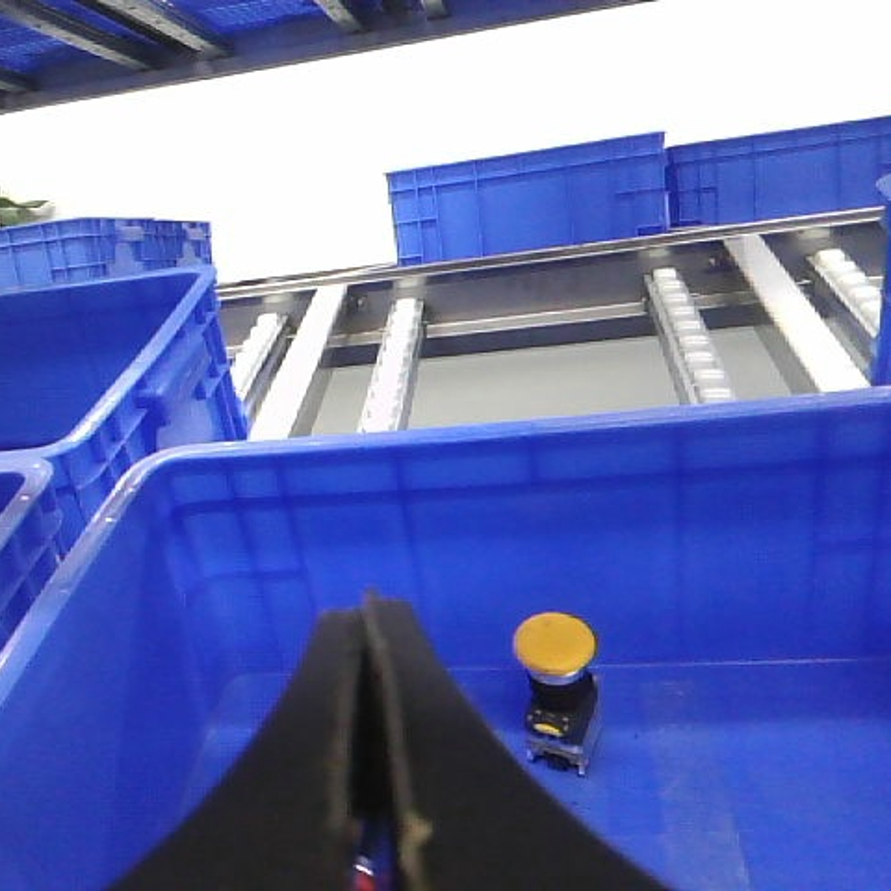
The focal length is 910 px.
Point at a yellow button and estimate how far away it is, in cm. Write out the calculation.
Location: (552, 641)
Endpoints: (515, 645), (594, 645)
Size in pixels = 594 − 515 = 79 px
Physical size ≈ 3.7 cm
Distance = focal length × physical size / size in pixels = 910 × 3.7 / 79 = 42.6 cm
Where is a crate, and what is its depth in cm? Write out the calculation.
Location: (594, 190)
Endpoints: (394, 218), (663, 182)
Size in pixels = √((663 − 394)² + (218 − 182)²) = 271 px
Physical size ≈ 41.7 cm
Distance = focal length × physical size / size in pixels = 910 × 41.7 / 271 = 140.0 cm
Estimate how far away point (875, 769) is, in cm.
44.0
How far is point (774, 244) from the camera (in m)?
1.048
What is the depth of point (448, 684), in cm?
9.2
